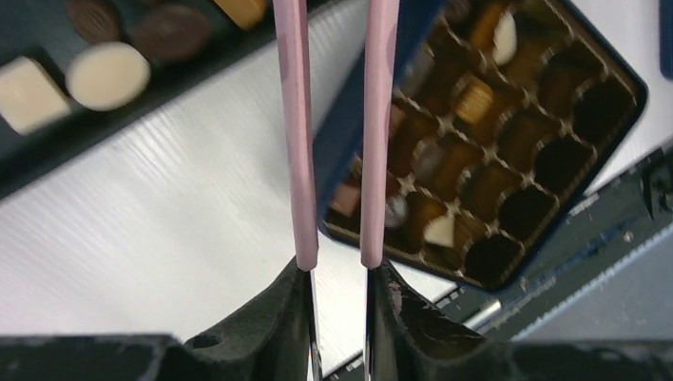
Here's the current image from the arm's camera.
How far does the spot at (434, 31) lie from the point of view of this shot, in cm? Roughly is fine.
23 cm
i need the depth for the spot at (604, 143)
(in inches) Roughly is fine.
11 in
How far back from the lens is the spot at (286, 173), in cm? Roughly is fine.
28 cm
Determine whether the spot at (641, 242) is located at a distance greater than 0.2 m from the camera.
Yep
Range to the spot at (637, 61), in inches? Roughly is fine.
13 in
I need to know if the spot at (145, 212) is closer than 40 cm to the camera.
Yep
